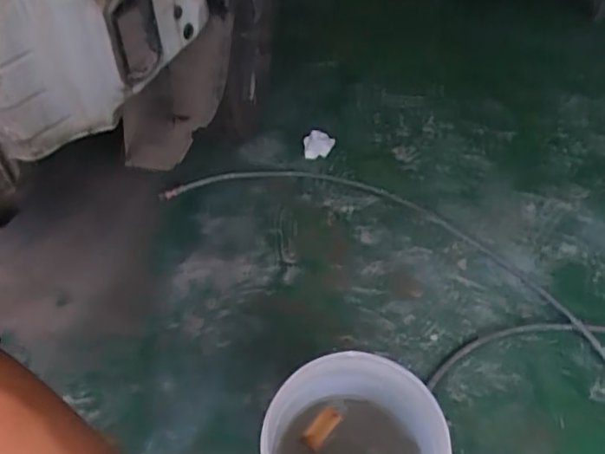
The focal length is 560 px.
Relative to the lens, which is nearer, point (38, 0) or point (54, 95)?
point (38, 0)

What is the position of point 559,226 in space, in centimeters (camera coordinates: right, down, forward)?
(73.2, -0.1, 158.7)

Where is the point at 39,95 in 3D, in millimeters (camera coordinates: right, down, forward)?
(-462, -231, 979)

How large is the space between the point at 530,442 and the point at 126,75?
3.658ft

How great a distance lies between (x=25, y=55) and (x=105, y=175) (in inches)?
21.97

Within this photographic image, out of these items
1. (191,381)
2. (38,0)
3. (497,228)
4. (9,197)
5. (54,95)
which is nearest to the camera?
(38,0)

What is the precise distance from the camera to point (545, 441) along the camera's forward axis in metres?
1.175

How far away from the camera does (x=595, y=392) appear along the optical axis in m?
1.265

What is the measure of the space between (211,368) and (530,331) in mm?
778

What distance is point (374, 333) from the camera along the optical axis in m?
1.362

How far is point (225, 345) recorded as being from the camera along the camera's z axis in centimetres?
131.6

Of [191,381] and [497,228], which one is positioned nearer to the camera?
[191,381]

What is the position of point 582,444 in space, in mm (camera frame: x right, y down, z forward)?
(579, 448, 1150)

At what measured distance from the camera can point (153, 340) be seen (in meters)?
1.317

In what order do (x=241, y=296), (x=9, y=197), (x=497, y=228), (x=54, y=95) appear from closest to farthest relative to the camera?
1. (x=54, y=95)
2. (x=9, y=197)
3. (x=241, y=296)
4. (x=497, y=228)

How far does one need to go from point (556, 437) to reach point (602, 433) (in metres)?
0.093

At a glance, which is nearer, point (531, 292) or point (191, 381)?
point (191, 381)

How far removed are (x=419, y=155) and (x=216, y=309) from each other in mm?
880

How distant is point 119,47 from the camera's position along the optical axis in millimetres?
983

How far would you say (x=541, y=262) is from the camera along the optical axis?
153.5 cm

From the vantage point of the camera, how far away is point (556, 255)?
5.039 ft

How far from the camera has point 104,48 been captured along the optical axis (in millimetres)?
979

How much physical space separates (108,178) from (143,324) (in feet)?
1.317
